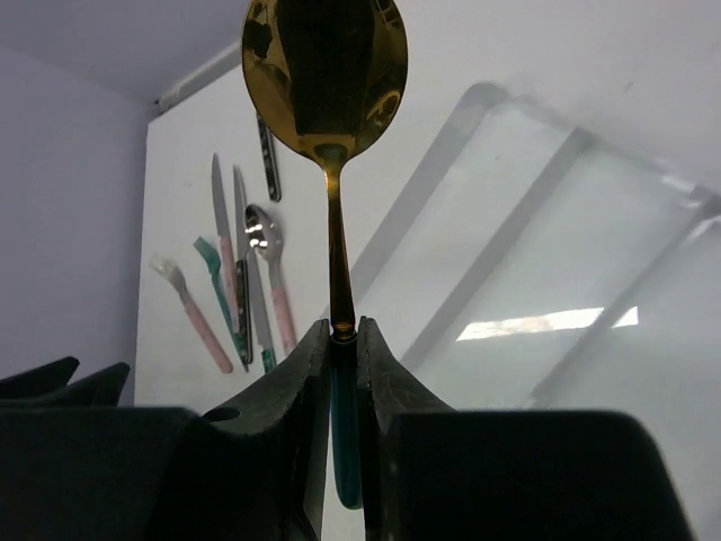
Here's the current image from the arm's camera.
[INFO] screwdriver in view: false
[INFO] nearest pick (the point at [51, 498], the spoon at [326, 69]): the point at [51, 498]
[INFO] lens-to-tray at [564, 259] distance: 284 mm
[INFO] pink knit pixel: no pink knit in view
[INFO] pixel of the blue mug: no blue mug in view
